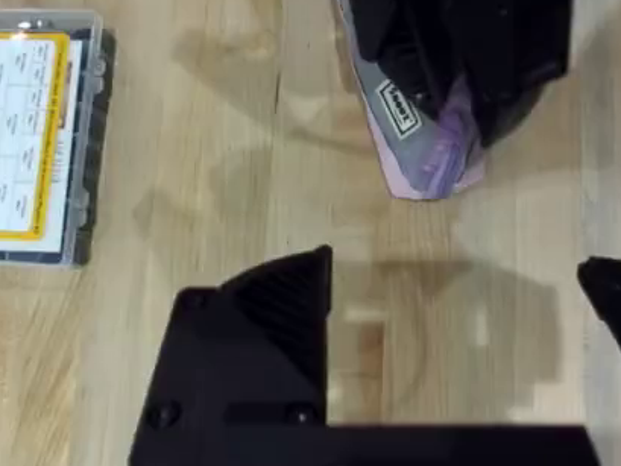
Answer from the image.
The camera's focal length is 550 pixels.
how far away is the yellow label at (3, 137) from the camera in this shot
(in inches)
It's 16.5 inches away.

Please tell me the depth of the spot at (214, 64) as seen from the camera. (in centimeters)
The depth is 44.4 centimeters.

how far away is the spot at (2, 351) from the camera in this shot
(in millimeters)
I'd estimate 432 millimeters.

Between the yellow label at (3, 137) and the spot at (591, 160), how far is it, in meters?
Straight line: 0.430 meters.

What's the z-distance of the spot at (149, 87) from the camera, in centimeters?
The spot at (149, 87) sits about 44.9 centimeters away.

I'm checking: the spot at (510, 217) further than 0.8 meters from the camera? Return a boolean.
false

